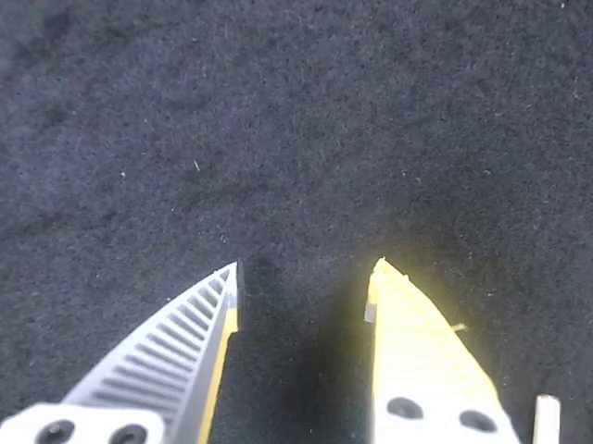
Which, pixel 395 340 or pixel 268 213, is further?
pixel 268 213

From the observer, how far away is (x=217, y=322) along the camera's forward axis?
10.1 centimetres

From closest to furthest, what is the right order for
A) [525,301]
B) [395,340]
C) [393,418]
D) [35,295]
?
[393,418] < [395,340] < [35,295] < [525,301]

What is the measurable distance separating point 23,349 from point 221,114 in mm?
94

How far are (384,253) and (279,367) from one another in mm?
52

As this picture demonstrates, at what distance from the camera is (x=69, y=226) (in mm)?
126

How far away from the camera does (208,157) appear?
0.426ft

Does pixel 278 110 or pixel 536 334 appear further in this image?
pixel 536 334

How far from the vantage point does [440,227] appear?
0.473 ft

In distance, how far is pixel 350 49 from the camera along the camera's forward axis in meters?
0.133

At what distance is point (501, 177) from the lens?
0.478 feet

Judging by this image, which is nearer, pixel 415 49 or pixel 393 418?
pixel 393 418

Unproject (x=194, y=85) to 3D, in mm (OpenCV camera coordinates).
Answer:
(-28, -39, 127)

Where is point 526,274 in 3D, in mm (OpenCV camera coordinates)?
(86, 21, 151)

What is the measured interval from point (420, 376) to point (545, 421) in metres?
0.114

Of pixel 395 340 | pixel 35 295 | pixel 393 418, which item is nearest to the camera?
pixel 393 418

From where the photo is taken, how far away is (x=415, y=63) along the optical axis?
0.136 m

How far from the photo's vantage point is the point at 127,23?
12.2 cm

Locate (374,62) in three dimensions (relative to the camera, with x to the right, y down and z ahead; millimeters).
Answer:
(28, -49, 134)

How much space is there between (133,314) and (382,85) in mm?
107

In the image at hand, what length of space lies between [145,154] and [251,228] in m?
0.039

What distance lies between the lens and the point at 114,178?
0.127 meters

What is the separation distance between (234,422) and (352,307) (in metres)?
0.055
